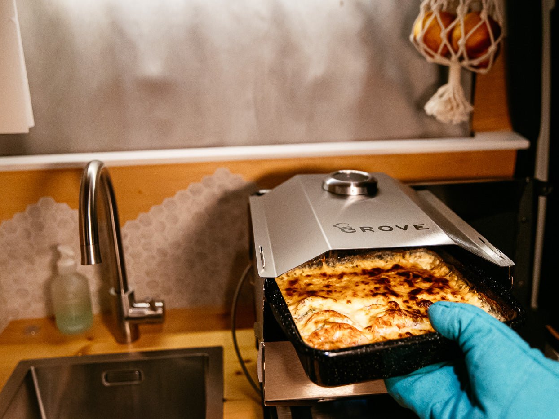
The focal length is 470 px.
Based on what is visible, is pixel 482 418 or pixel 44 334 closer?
pixel 482 418

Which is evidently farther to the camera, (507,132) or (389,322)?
(507,132)

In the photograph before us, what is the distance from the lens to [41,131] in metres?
1.19

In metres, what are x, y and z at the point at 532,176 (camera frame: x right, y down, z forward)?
(0.69, -0.09, 1.28)

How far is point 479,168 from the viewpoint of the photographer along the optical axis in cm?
126

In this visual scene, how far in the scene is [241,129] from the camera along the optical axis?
4.05ft

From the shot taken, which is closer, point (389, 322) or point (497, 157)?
point (389, 322)

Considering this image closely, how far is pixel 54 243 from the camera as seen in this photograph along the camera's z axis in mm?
1232

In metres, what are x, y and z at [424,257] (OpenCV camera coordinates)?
(0.28, 0.09, 0.91)

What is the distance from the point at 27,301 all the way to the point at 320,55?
40.0 inches

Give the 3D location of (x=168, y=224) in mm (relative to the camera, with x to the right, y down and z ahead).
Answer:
(-296, 41, 1251)

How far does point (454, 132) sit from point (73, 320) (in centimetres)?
112

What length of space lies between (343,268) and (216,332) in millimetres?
497

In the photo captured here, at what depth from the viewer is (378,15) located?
3.84ft

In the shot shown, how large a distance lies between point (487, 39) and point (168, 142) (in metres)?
0.80

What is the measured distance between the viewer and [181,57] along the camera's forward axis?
1171 mm

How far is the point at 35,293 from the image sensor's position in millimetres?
1268

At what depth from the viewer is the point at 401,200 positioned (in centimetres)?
89

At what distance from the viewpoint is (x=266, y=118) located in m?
1.23

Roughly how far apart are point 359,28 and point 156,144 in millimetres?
600

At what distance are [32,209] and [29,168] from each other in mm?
113
